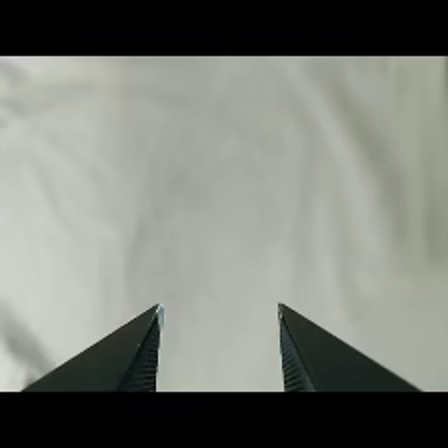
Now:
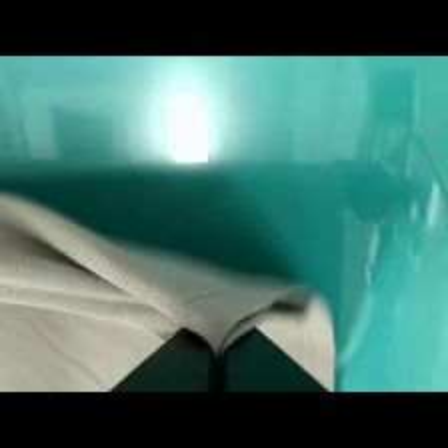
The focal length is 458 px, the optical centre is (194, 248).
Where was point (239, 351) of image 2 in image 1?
on the gripper
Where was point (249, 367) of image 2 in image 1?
on the gripper
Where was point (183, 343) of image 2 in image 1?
on the gripper
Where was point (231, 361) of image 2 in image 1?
on the gripper
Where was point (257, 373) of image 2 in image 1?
on the gripper
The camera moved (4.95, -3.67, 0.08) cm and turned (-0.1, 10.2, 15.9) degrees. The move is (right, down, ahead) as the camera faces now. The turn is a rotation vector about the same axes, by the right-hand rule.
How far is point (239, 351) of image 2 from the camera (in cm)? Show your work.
Match in image 1: it moves with the camera, so can't triangulate
Depth: about 12.8 cm
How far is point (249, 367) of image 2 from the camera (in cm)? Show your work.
Match in image 1: it moves with the camera, so can't triangulate
Depth: about 12.0 cm
